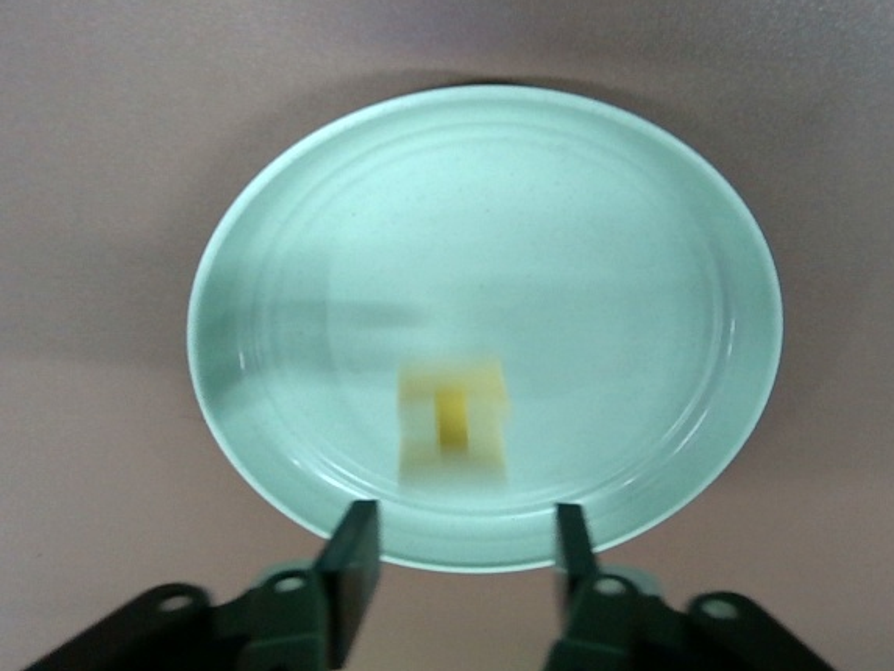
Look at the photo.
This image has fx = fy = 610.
fingertip-to-yellow letter lateral offset = 1.1 centimetres to the left
hand-cam up/down offset from the gripper axis to the yellow letter = 1.6 centimetres up
end effector tip to the plate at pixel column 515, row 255 distance = 9.7 centimetres
